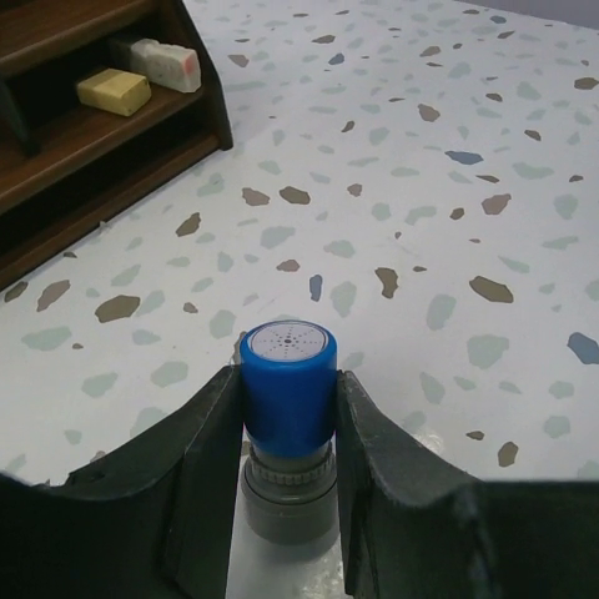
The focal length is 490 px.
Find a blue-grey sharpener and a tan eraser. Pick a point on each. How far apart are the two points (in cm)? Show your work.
Blue-grey sharpener: at (288, 389), depth ≈ 12.8 cm
Tan eraser: at (114, 90), depth ≈ 24.8 cm
Difference across the image ≈ 16.4 cm
Depth difference = 24.8 - 12.8 = 12.0 cm
Straight-line distance = √(difference across the image² + depth difference²) = √(16.4² + 12.0²) = 20.3 cm
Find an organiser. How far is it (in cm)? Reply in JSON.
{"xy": [36, 161], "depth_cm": 23.5}
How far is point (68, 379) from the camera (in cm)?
20.8
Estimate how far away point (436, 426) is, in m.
0.18
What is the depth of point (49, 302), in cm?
23.8
